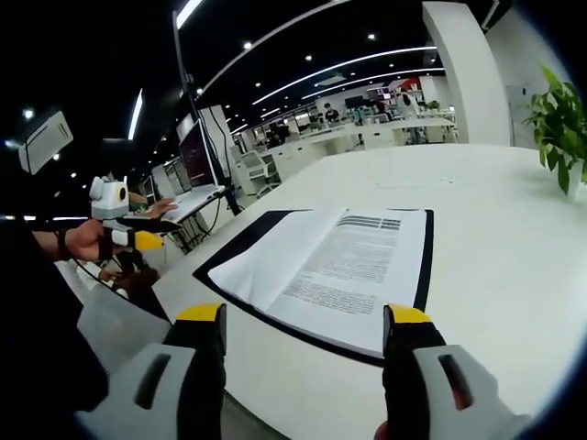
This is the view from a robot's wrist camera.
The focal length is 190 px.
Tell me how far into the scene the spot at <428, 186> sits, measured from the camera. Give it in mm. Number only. 427
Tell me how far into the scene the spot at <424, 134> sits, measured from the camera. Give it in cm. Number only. 352.8
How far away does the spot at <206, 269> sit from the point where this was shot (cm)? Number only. 42.8
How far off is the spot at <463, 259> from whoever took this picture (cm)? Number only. 20.7
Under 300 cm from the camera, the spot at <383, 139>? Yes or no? yes
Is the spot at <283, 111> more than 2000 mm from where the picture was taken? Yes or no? yes
